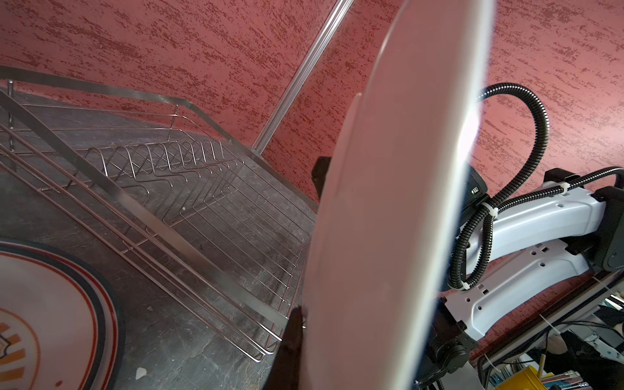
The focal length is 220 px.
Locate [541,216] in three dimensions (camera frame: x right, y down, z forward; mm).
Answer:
(298, 27, 281)

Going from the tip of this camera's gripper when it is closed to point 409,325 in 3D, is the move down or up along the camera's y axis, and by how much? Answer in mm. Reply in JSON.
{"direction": "up", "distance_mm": 20}

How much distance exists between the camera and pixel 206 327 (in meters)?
0.266

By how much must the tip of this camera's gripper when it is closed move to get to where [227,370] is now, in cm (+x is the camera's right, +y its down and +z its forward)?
(-9.2, 13.6, 15.4)

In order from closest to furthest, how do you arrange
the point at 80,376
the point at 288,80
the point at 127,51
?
the point at 80,376
the point at 127,51
the point at 288,80

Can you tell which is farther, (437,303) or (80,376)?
(437,303)

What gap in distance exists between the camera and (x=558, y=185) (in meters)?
0.290

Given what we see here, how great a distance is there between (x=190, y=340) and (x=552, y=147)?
85.1 centimetres

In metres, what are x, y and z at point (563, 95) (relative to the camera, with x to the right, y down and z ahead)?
(0.647, -0.233, 0.557)

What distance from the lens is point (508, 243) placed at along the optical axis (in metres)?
0.284

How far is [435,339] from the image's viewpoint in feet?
0.270

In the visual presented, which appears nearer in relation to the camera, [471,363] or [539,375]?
[471,363]

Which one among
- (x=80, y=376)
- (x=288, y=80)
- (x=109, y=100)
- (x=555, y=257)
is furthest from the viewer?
(x=288, y=80)

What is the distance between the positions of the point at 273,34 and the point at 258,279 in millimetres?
652

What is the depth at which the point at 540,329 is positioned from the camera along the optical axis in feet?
1.864

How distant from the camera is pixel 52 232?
0.241 m

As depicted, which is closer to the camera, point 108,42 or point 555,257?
point 555,257

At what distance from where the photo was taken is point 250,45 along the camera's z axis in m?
0.625

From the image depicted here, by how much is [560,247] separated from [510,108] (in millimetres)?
447

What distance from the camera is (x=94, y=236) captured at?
0.264m

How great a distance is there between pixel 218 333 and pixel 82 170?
0.209m

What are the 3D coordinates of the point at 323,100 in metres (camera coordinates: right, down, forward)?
(0.054, -0.329, 0.829)

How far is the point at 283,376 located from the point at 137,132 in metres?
0.576

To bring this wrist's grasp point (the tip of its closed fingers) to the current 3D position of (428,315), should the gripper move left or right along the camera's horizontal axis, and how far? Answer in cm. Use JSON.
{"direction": "right", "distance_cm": 3.1}

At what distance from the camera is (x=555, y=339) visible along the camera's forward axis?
0.559 meters

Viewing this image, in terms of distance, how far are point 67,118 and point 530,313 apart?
1.134 m

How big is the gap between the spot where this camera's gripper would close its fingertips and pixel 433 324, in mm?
49
